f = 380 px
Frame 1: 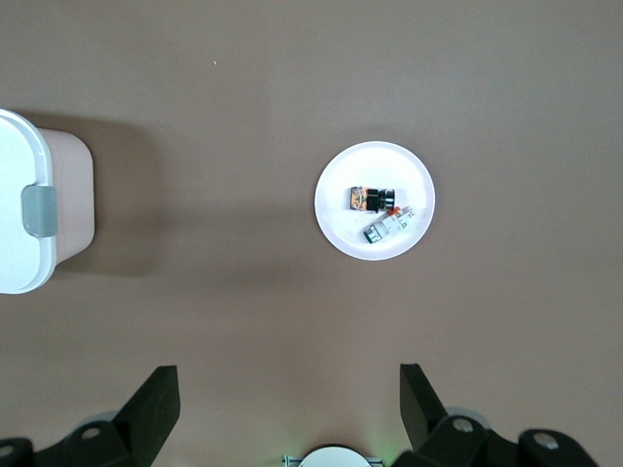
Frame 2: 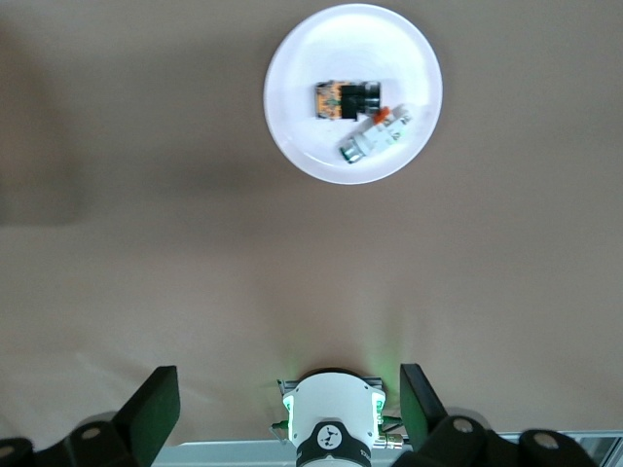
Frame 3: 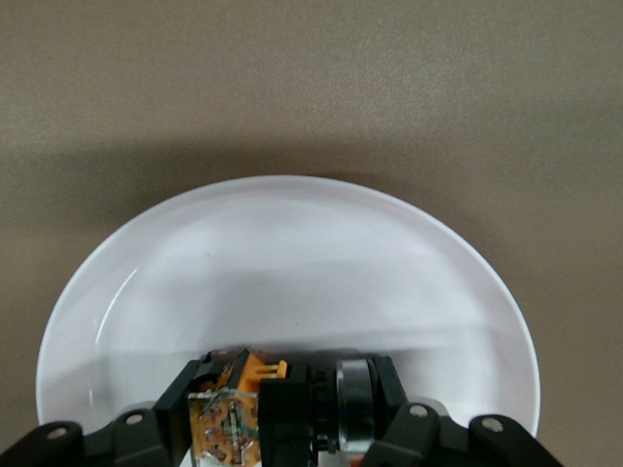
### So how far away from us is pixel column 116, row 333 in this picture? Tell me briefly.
Approximately 140 millimetres.

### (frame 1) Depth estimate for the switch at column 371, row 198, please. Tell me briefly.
Somewhere near 574 millimetres.

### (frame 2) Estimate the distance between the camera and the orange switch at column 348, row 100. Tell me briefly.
Looks like 387 millimetres.

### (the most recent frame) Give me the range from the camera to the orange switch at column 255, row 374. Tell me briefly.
Its depth is about 138 millimetres.

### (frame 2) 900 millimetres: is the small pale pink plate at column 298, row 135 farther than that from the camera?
No.

